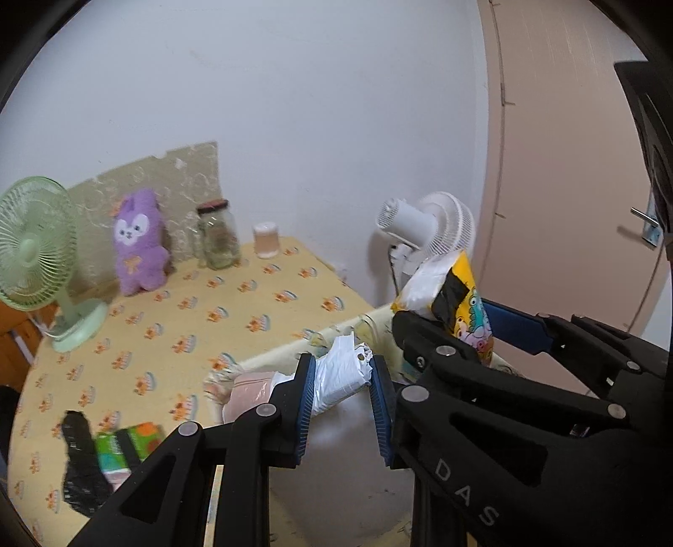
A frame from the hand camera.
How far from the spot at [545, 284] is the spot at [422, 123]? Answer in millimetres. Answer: 784
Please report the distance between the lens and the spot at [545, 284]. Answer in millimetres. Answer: 814
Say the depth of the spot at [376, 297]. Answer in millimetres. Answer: 989
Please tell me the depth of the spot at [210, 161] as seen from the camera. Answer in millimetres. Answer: 496
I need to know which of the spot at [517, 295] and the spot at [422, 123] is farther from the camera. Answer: spot at [517, 295]
